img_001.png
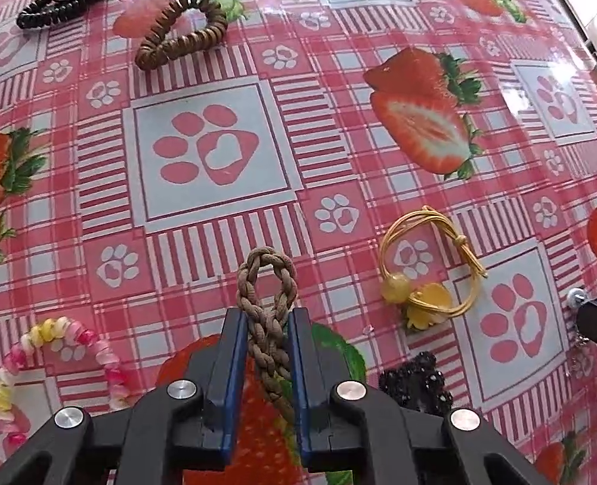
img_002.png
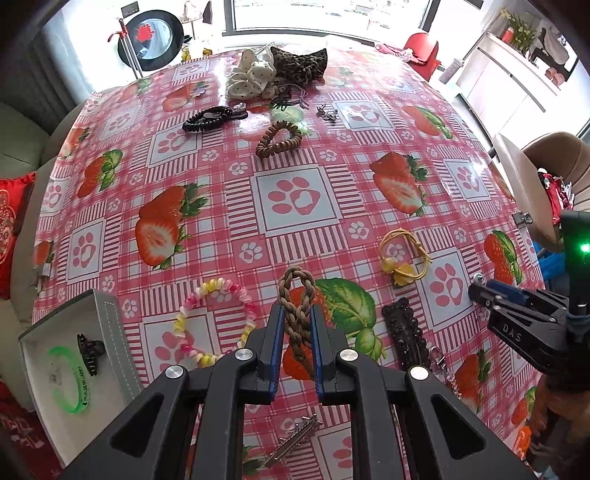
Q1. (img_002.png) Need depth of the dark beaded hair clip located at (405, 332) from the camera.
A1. Estimated at 172 millimetres.

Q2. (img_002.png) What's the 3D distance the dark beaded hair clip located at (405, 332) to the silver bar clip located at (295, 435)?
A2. My estimate is 127 millimetres.

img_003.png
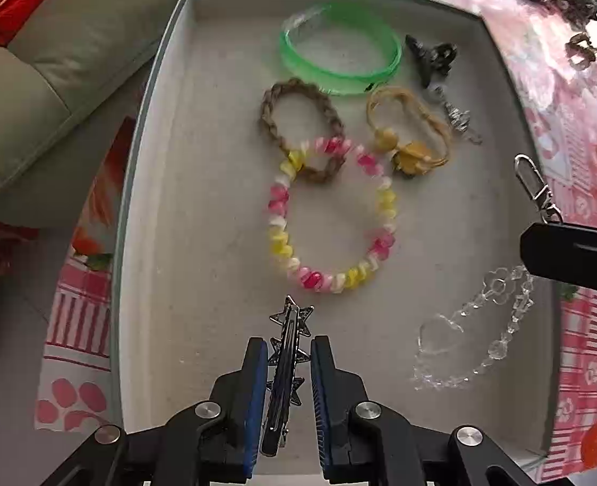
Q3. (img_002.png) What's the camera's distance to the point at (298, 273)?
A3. 137 millimetres.

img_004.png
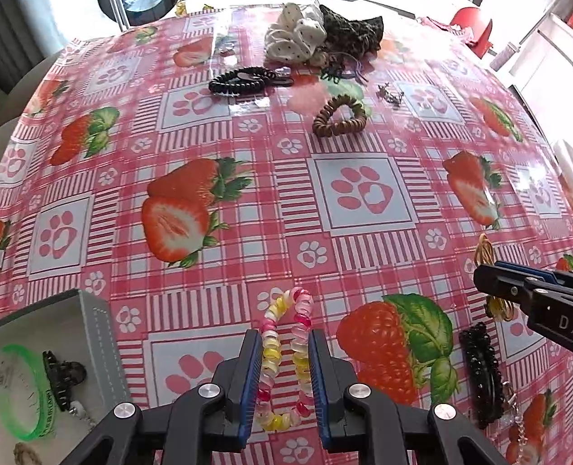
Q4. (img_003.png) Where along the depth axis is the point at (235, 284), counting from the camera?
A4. 153 millimetres or so.

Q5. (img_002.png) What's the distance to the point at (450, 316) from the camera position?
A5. About 182 millimetres from the camera.

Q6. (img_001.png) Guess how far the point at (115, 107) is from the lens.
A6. That's 164 millimetres.

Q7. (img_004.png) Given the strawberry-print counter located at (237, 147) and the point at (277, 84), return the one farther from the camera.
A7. the point at (277, 84)

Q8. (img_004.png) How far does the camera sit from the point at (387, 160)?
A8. 225 millimetres or so.

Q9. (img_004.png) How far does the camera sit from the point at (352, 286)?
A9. Roughly 176 millimetres.

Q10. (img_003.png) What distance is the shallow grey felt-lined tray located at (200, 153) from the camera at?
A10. That's 166 millimetres.

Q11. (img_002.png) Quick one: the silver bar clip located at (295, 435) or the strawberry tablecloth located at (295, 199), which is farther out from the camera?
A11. The strawberry tablecloth is the more distant one.

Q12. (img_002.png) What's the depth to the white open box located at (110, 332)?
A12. Looks like 135 millimetres.

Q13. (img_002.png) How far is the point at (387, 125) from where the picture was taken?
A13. I'd say 266 millimetres.

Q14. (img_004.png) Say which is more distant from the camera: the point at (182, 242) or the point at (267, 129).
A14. Farther: the point at (267, 129)

